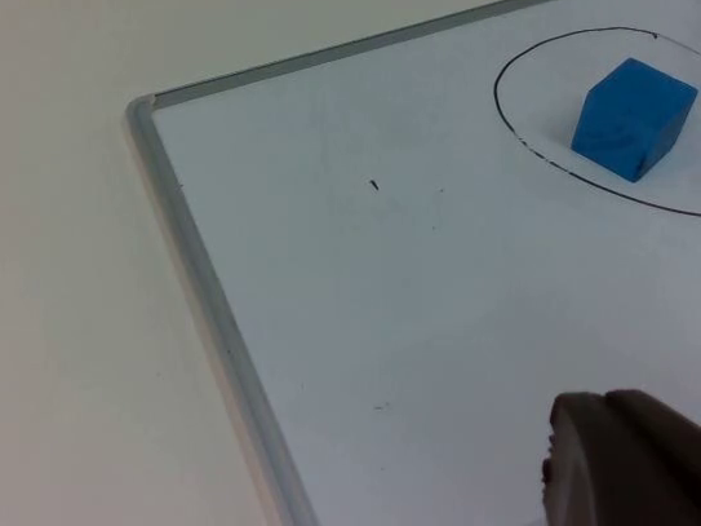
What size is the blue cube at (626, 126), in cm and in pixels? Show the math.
Actual size ~ 6.8 cm
Edges: (607, 166), (655, 69)
Apparent size = sqrt((655 - 607)**2 + (166 - 69)**2) = 108 px
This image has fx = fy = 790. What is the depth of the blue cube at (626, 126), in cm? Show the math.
Distance from the camera = focal length * actual size / apparent size = 790 * 6.8 / 108 = 49.7 cm
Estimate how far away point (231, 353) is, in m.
0.443
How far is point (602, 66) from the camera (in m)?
0.604
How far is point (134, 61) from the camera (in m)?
0.626
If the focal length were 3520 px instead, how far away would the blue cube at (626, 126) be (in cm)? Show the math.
Distance from the camera = focal length * actual size / apparent size = 3520 * 6.8 / 108 = 221.6 cm
